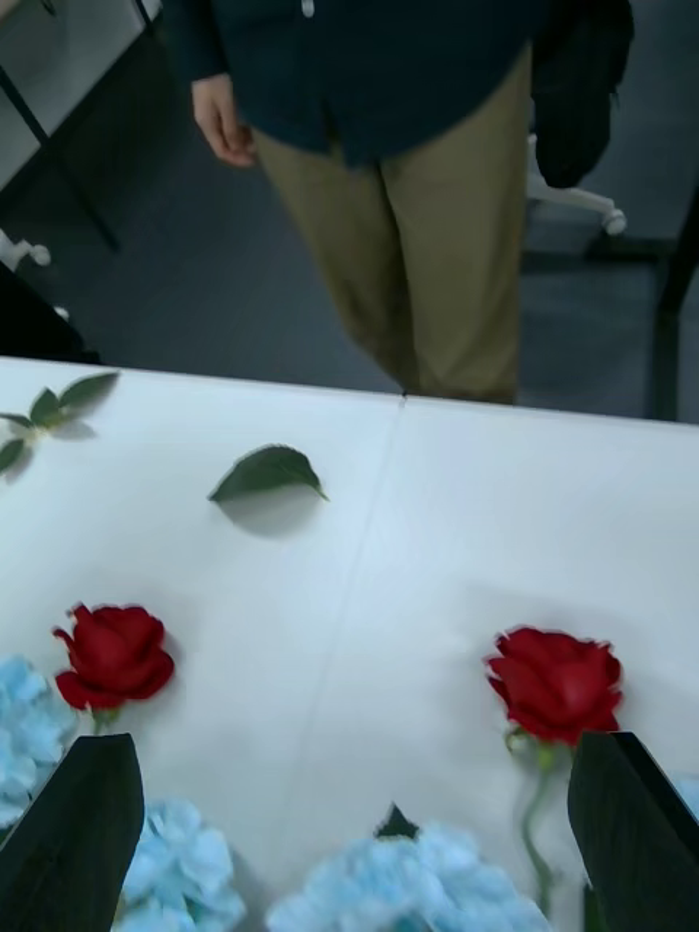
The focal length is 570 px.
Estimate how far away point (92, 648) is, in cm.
42.1
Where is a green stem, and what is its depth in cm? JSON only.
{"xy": [545, 878], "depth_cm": 34.3}
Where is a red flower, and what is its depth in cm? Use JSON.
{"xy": [108, 656], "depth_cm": 42.1}
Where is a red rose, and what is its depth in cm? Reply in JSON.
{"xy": [545, 685], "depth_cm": 34.3}
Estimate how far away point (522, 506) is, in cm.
46.5
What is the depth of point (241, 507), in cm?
52.4
